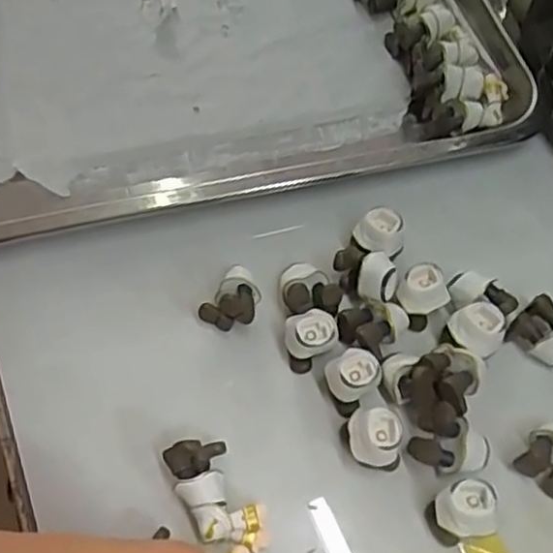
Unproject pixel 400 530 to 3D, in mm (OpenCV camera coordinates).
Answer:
(50, 103, 280)

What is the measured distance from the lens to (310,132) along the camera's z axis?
0.37m

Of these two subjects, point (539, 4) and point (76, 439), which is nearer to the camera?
point (76, 439)

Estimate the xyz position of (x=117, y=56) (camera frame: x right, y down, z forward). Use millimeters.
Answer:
(-96, -133, 405)

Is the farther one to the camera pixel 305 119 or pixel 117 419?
pixel 305 119

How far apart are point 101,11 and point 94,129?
4.05 inches

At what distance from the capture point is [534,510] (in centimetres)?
28.1

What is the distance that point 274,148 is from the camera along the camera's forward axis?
36.7cm

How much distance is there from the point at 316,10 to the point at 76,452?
0.964ft

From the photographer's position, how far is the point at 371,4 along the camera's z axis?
418 millimetres

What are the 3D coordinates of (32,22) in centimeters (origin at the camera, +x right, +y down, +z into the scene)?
(-15.8, -16.4, 42.9)

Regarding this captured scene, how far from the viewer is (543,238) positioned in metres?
0.35

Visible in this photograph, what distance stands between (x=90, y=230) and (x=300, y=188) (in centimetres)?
10.6

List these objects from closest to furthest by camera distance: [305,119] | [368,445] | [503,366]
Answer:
[368,445]
[503,366]
[305,119]

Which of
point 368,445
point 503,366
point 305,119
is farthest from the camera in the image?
point 305,119

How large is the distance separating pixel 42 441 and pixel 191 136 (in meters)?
0.18

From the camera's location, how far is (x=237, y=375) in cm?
30.6

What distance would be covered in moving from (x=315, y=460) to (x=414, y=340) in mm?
73

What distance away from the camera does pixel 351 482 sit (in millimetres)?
288

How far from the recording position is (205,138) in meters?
0.37

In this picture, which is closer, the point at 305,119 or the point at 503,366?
the point at 503,366

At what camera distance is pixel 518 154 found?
361mm

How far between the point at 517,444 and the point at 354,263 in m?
0.10
